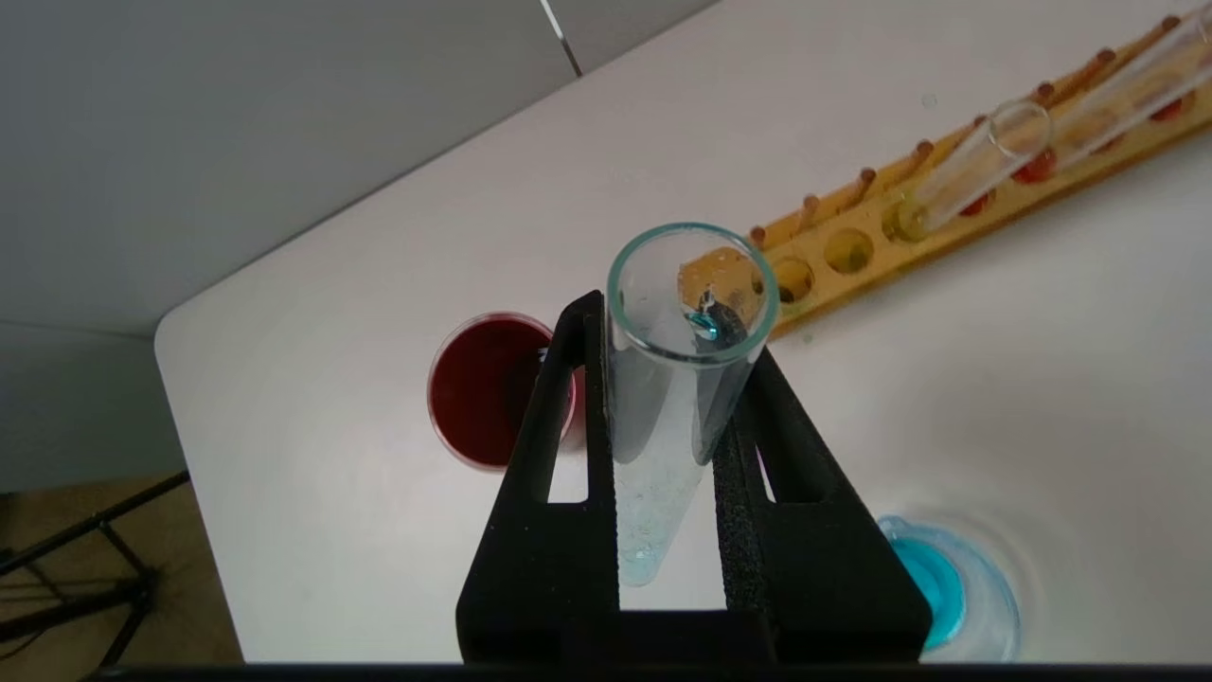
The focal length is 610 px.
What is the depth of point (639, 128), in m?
0.417
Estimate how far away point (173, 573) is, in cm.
133.9
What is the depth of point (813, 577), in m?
0.070
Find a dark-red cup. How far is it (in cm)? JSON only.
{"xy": [486, 361], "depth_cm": 36.2}
